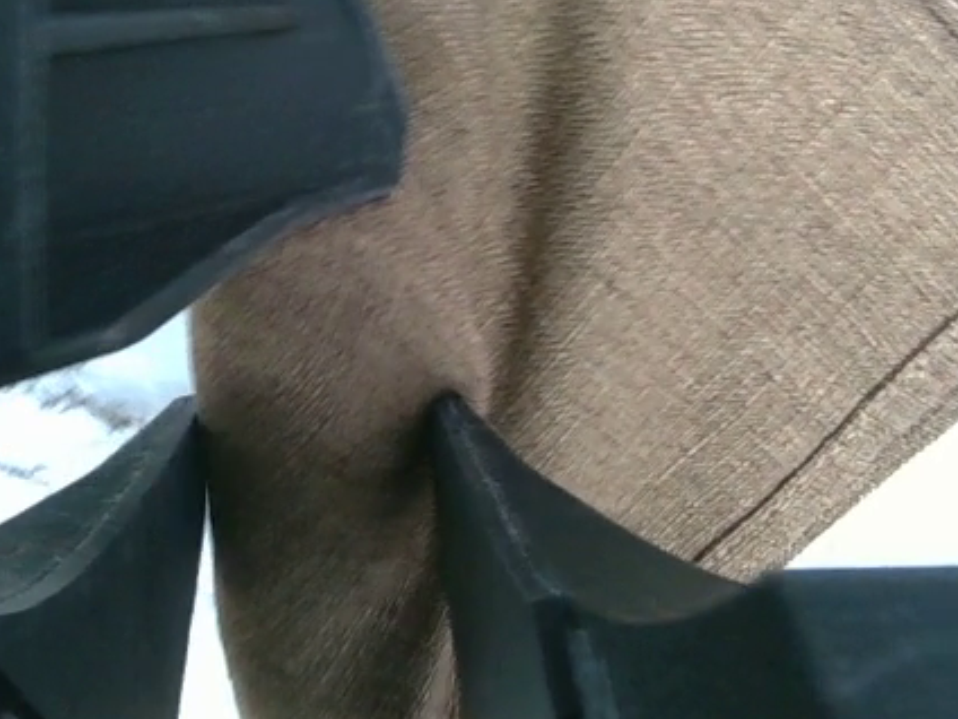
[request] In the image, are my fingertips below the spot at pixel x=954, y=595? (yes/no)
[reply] No.
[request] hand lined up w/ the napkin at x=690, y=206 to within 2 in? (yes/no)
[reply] No.
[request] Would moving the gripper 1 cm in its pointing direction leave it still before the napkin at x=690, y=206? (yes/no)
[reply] Yes.
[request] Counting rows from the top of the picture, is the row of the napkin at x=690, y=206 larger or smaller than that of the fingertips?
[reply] Smaller.
